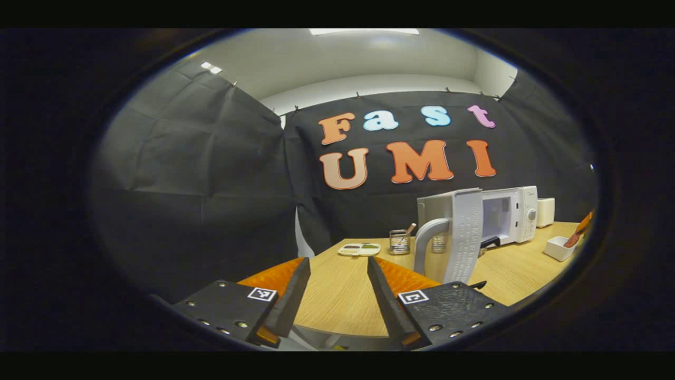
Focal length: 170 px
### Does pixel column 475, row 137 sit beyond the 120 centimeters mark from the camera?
No.

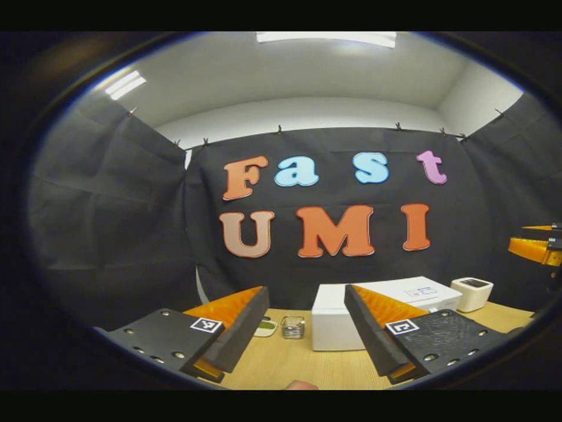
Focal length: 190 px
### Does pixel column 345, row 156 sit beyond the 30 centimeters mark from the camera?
Yes.

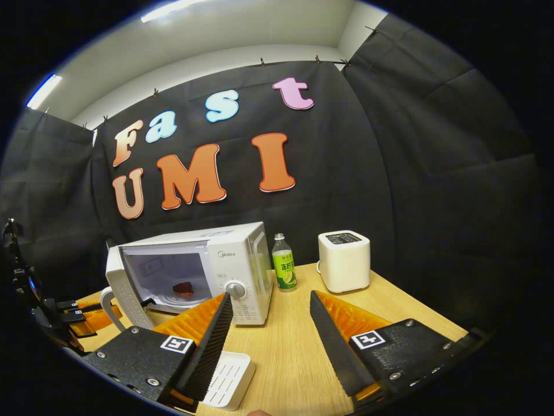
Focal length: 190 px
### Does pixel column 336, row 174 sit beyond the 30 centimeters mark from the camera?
Yes.

